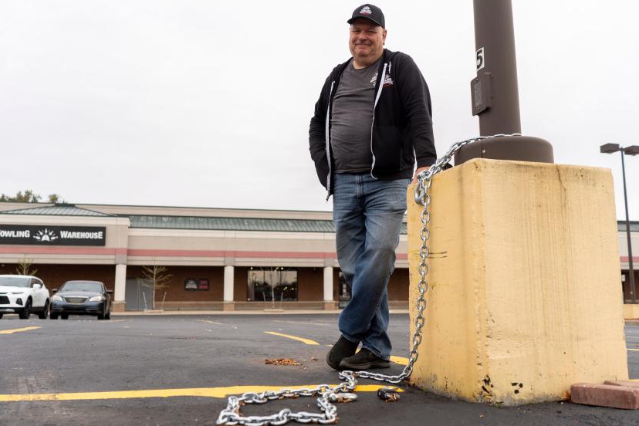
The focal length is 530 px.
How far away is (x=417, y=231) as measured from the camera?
110 inches

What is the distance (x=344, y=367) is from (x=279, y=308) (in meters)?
34.4

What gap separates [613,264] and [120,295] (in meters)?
33.6

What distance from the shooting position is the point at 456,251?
8.15 ft

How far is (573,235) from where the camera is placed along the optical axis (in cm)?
249

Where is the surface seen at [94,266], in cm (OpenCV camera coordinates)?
(-1529, 365, 3530)

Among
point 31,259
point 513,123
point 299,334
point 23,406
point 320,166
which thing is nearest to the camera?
point 23,406

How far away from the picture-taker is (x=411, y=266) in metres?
2.91

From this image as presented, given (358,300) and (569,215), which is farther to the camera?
(358,300)

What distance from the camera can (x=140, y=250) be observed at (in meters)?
34.0

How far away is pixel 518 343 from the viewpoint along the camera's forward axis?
7.54 feet

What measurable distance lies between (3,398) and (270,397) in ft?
3.93

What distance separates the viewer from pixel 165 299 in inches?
1441

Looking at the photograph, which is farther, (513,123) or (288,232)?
(288,232)

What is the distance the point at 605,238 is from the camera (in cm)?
255

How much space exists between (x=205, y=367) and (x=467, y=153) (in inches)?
80.2

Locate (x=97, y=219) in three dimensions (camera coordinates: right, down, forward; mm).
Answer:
(-14231, 425, 33357)

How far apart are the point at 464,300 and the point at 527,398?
0.48 m

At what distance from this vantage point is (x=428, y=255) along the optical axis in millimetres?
2676

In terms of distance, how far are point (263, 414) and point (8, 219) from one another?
3579 centimetres

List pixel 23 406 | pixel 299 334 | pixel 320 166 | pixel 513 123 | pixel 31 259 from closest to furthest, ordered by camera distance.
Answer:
pixel 23 406 < pixel 513 123 < pixel 320 166 < pixel 299 334 < pixel 31 259

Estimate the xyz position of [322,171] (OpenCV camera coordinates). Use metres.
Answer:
(0.02, -0.28, 3.53)

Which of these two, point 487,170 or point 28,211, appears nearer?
point 487,170
